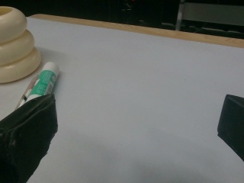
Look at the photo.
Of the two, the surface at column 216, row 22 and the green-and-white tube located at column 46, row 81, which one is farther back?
The surface at column 216, row 22.
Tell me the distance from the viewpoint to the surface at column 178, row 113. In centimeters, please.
21.1 centimeters.
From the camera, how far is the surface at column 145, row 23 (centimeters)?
195.8 centimeters.
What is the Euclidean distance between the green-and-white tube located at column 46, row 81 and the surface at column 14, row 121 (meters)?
0.195 meters.
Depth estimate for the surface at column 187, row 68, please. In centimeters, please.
28.5 centimeters.
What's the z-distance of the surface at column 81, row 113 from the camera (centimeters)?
21.8 centimeters.
